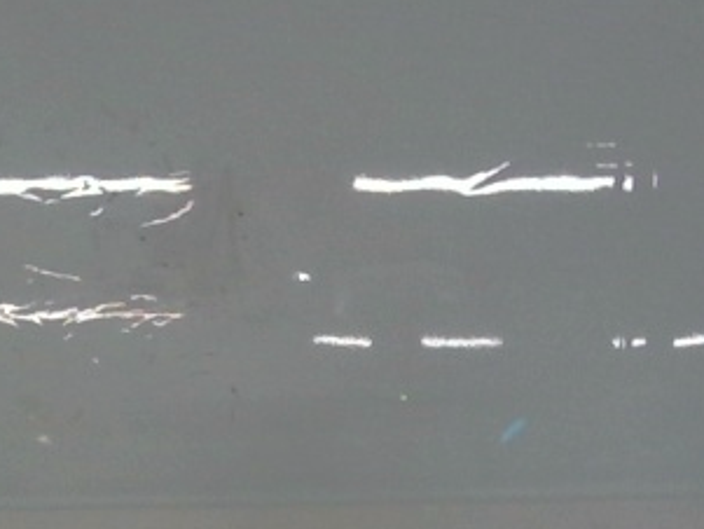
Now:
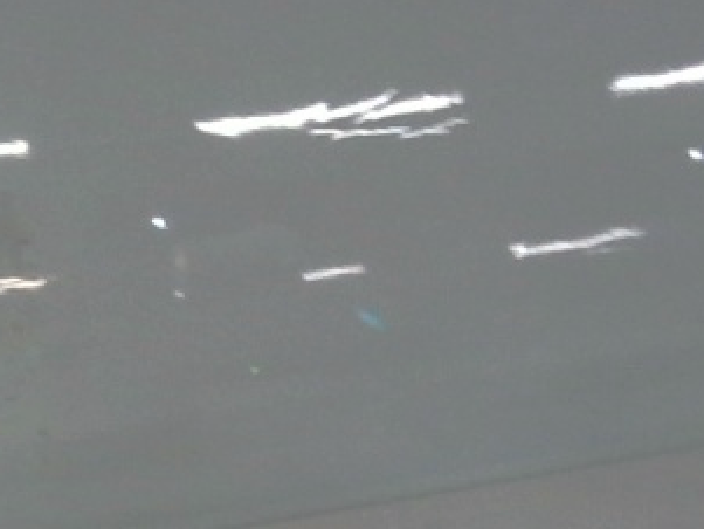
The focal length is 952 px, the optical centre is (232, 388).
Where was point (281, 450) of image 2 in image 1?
[455, 438]
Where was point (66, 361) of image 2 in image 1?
[267, 328]
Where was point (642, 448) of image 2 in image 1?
out of view
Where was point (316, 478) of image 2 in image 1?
[485, 469]
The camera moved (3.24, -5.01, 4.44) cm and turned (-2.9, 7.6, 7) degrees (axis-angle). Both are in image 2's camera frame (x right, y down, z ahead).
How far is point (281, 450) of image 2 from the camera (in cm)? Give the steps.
In image 1: (455, 438)
Lens distortion: small
Without the rotation = (455, 438) rotated by (2.9, -7.6, -7) degrees = (327, 370)
Disparity in y = 370 - 450 = -80 px
Pixels from centre = 370 - 388 = -18 px
Depth = (focal length · move down - pixels from centre · move ahead) / disparity = (952 · (-5.01) - (-18) · 4.44) / (-80) = (-4769.52 - (-79.92)) / (-80) = -4689.6 / (-80) = 58.6 cm
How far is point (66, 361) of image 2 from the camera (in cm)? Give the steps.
In image 1: (267, 328)
Lens distortion: small
Without the rotation = (267, 328) rotated by (2.9, -7.6, -7) degrees = (130, 283)
Disparity in y = 283 - 361 = -78 px
Pixels from centre = 283 - 388 = -105 px
Depth = (focal length · move down - pixels from centre · move ahead) / disparity = (952 · (-5.01) - (-105) · 4.44) / (-78) = (-4769.52 - (-466.2)) / (-78) = -4303.32 / (-78) = 55.2 cm
